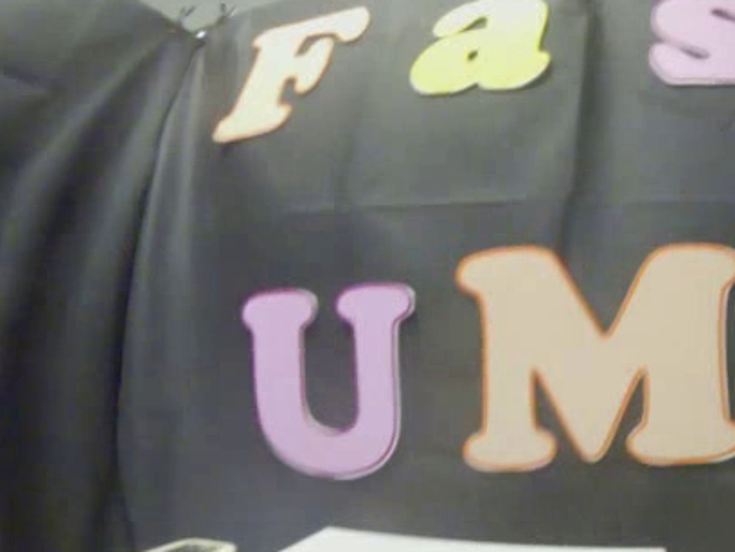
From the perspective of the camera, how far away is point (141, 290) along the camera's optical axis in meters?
0.88

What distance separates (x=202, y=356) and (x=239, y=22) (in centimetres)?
64.1

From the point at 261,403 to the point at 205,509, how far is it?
0.21 meters

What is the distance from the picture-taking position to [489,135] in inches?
27.52

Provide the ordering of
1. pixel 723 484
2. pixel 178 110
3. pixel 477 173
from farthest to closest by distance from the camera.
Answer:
pixel 178 110 → pixel 477 173 → pixel 723 484

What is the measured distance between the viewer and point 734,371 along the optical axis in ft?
1.76

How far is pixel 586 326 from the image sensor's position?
61.6 centimetres

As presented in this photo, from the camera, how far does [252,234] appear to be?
0.84m

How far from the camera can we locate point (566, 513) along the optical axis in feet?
1.98

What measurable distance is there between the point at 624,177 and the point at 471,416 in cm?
37.4

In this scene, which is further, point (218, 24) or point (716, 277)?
point (218, 24)

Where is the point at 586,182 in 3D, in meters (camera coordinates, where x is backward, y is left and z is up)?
(-0.636, -0.249, 0.131)

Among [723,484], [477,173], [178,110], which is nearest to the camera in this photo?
[723,484]

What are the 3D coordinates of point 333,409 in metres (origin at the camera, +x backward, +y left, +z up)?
(-0.745, 0.051, -0.192)

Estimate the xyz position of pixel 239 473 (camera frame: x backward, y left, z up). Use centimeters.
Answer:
(-77.6, 20.4, -29.8)

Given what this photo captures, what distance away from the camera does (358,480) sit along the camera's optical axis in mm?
722

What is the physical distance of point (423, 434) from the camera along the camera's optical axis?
27.22 inches

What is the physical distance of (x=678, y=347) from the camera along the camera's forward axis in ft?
1.86

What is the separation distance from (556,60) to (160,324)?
69.3cm

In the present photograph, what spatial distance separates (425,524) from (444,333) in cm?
27.9

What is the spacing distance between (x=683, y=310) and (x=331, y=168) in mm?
510

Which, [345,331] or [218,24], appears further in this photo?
[218,24]

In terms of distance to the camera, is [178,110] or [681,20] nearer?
[681,20]
